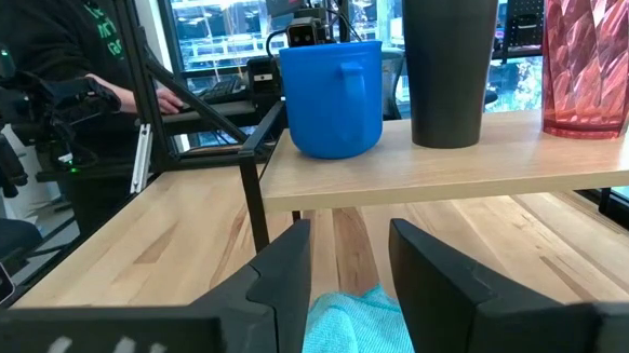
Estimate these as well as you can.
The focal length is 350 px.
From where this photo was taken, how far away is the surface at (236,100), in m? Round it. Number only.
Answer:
1.22
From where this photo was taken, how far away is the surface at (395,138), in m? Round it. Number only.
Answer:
0.34
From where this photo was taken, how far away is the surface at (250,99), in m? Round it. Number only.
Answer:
1.20
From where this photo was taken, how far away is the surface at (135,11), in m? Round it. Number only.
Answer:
0.68
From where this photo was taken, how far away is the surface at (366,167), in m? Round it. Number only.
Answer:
0.27
